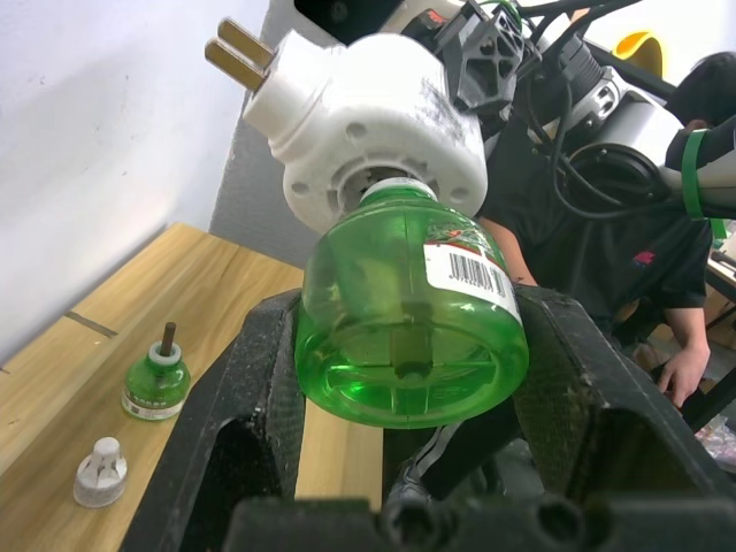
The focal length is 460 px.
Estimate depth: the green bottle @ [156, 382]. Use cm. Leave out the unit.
31.0
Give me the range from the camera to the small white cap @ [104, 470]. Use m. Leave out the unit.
0.253
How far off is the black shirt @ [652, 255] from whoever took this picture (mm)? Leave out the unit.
927
